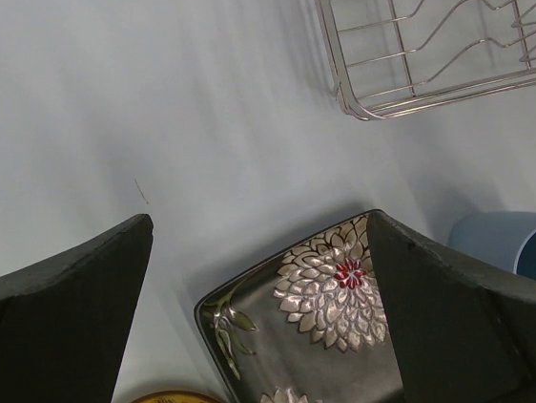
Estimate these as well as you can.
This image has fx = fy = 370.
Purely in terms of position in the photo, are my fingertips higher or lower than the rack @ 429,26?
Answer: lower
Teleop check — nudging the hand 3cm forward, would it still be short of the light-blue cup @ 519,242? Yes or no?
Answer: yes
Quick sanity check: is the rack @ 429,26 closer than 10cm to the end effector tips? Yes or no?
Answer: no
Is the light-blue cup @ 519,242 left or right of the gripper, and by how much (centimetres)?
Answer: right 17.8cm
